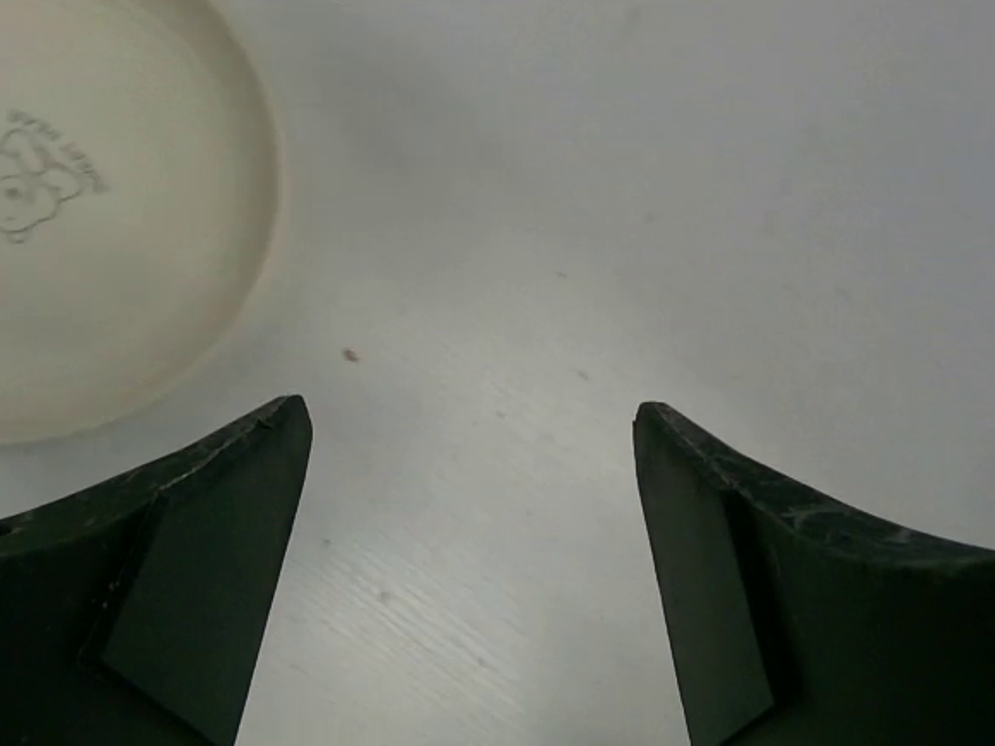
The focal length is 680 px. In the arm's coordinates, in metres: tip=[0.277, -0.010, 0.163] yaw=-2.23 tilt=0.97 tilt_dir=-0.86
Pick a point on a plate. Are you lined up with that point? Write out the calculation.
Plate: at (117, 148)
Where the gripper would land if lowered vertically: (389, 396)
Error right in the picture ≈ -0.109 m
Error up in the picture ≈ 0.100 m
Picture right, in the arm's axes = (cos(yaw), sin(yaw)) = (cos(-2.23), sin(-2.23)) = (-0.612, -0.790)
Picture up, in the arm's axes = (-sin(yaw), cos(yaw)) = (0.790, -0.612)
Move = error right × picture right + error up × picture up = -0.109 × (-0.612, -0.790) + 0.100 × (0.790, -0.612) = (0.146, 0.025) m
Target = tip + move = (0.277, -0.010) + (0.146, 0.025) = (0.423, 0.015) m
Distance to move = √(0.146² + 0.025²) = 0.148 m
Lined up (within 0.02 m)? 0.148 ≥ 0.02, so no
